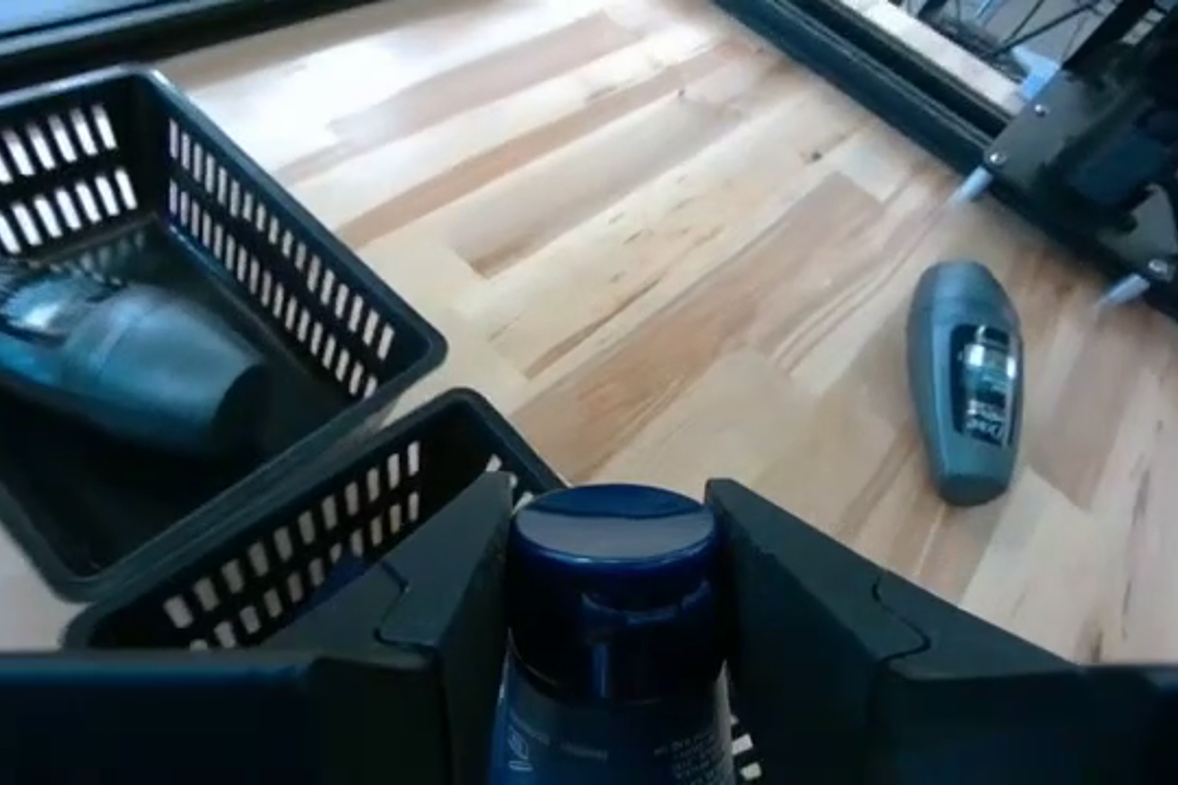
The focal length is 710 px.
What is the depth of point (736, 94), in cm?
45.5
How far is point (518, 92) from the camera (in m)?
0.391
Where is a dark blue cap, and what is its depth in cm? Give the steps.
Location: (614, 544)
Edges: (509, 600), (714, 585)
Span in pixels = √((714 - 509)² + (600 - 585)²) = 206 px
Real span ≈ 2.5 cm
Distance = focal length · real span / span in pixels = 710 · 2.5 / 206 = 8.6 cm
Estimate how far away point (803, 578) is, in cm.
7.2
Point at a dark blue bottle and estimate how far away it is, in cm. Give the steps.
Location: (614, 701)
Edges: (511, 634), (723, 634)
Span in pixels = 723 - 511 = 212 px
Real span ≈ 2.7 cm
Distance = focal length · real span / span in pixels = 710 · 2.7 / 212 = 9.0 cm
